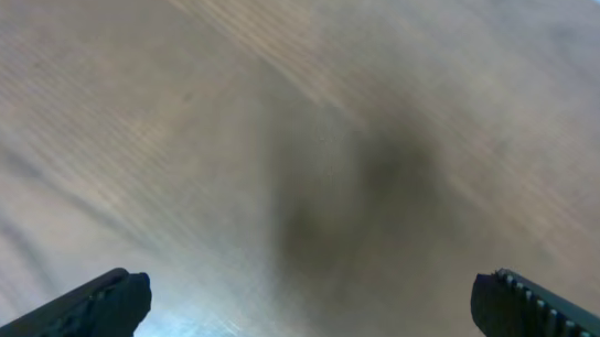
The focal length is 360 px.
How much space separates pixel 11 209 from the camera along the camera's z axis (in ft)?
0.894

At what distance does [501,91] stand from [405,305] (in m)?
0.237

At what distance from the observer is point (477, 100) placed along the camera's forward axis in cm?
35.0

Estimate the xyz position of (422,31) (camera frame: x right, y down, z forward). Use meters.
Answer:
(0.131, -0.146, 0.373)

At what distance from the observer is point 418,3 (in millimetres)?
386

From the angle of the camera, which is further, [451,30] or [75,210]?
[451,30]

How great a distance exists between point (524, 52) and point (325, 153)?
25.8 centimetres

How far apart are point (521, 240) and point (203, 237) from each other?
0.879 feet

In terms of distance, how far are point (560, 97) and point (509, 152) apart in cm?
10.0

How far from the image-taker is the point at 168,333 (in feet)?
0.836

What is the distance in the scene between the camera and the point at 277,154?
0.308m

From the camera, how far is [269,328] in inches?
10.30

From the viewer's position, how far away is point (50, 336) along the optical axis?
6.7cm

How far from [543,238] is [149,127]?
354mm

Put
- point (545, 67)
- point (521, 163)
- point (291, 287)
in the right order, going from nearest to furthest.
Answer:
point (291, 287) < point (521, 163) < point (545, 67)

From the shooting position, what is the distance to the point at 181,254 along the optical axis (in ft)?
0.896

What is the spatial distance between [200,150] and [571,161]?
0.350m

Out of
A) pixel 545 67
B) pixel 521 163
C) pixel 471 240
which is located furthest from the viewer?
pixel 545 67

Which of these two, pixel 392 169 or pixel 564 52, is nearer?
pixel 392 169

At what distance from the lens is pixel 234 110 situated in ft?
1.046

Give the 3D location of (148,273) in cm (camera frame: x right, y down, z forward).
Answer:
(-11.1, 7.7, 26.7)

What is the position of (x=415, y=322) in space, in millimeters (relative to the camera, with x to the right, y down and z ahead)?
(89, 118, 273)
